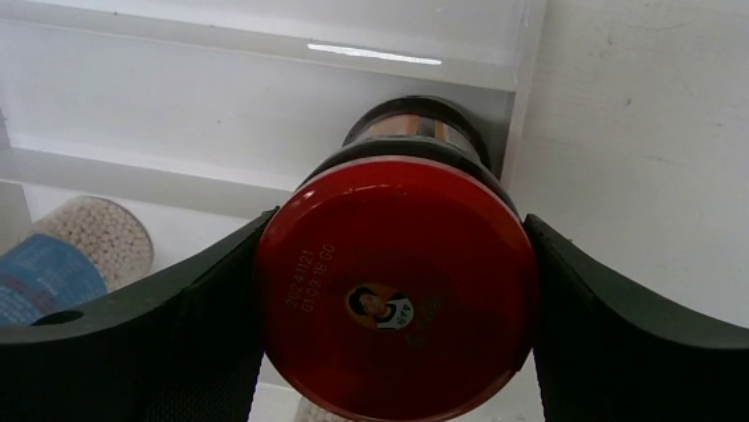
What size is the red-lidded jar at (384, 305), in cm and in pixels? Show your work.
Actual span: about 6.7 cm
Endpoints: (304, 395), (496, 181)
Span in the image = sqrt((496 - 304)^2 + (395 - 181)^2) = 288 px
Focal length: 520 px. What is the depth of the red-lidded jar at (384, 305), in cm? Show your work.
Distance = focal length * actual span / span in the image = 520 * 6.7 / 288 = 12.1 cm
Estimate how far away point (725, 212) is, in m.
0.25
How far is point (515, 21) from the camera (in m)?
0.22
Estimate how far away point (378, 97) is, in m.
0.24
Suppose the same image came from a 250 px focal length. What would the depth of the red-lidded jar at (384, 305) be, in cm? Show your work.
Distance = focal length * actual span / span in the image = 250 * 6.7 / 288 = 5.8 cm
